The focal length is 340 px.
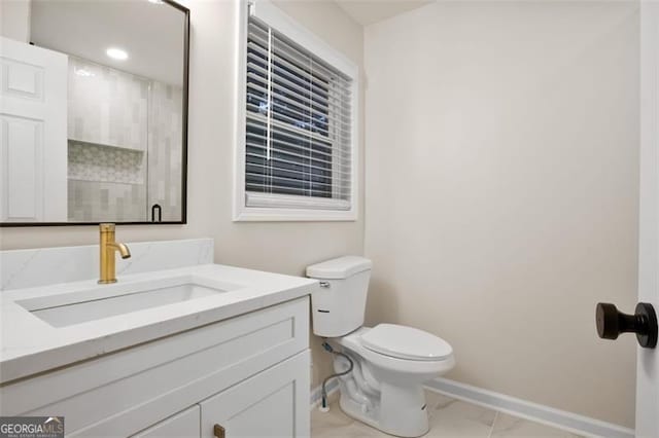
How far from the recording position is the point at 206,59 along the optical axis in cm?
136

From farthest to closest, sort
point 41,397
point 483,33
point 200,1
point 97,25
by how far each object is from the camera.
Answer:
point 483,33
point 200,1
point 97,25
point 41,397

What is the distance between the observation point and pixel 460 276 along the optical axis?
6.65 ft

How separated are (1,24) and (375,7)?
1.94m

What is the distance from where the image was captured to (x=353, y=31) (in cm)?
230

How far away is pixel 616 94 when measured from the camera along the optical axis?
64.0 inches

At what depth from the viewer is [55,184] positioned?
0.96 meters

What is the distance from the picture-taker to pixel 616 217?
1623 millimetres

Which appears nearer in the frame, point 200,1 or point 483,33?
point 200,1

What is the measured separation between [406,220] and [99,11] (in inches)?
71.2

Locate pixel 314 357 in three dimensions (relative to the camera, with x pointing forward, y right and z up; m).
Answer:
(1.92, -0.08, -0.78)

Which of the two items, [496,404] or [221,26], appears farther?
[496,404]

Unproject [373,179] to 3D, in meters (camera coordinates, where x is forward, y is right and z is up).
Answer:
(2.37, 0.31, 0.28)

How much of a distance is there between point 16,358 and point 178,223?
811 mm

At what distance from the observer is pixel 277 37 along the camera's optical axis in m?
1.71

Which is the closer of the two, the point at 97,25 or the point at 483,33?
the point at 97,25

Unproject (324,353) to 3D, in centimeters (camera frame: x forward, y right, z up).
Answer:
(200, -3, -79)

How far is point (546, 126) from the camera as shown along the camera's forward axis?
1.78m

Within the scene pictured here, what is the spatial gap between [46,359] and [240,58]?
134 cm

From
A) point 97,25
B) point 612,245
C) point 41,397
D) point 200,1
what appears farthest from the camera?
point 612,245

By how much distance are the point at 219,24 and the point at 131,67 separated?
0.46 meters

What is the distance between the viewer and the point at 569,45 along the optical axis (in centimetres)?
173

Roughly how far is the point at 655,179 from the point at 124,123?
1.32m
